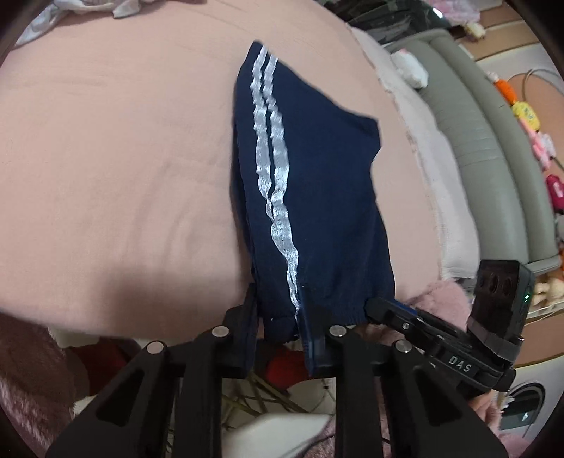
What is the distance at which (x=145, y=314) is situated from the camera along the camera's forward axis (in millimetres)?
97

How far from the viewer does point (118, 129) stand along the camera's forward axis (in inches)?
4.04

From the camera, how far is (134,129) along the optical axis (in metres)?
0.110

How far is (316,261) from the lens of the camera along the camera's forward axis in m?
0.166

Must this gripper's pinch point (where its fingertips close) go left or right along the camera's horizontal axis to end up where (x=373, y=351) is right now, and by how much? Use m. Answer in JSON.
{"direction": "right", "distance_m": 0.034}

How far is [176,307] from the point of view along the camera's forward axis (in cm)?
10.9

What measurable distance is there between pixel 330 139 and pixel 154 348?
0.769 ft

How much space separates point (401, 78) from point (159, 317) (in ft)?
4.007

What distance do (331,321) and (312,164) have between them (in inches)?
5.70

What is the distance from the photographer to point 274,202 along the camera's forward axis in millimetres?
150

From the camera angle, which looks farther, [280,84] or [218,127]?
[280,84]

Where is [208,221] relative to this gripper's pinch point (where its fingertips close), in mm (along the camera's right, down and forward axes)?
(-45, -43, 2)

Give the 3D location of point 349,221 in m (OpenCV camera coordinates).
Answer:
(0.067, -0.012, 0.204)

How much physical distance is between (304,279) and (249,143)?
0.353ft

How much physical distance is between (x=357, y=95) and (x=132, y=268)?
45.5cm

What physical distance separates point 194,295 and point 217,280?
0.017m

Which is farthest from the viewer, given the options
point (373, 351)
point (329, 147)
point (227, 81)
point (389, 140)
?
point (389, 140)

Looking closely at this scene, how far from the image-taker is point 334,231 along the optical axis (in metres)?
0.187

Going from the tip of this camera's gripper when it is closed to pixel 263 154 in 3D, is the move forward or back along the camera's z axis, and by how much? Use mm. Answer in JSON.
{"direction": "forward", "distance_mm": 24}

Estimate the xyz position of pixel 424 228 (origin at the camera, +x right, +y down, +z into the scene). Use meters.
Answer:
(0.313, -0.013, 0.396)

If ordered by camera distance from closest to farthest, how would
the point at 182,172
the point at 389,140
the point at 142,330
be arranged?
the point at 142,330
the point at 182,172
the point at 389,140

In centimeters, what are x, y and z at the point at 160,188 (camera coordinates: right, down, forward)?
(-7.3, -2.8, 11.7)

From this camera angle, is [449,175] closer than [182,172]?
No

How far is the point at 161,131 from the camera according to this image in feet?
0.401

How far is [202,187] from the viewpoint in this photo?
134 mm

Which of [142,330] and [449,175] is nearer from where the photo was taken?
[142,330]

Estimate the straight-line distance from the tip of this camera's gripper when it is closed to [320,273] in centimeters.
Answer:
4.9
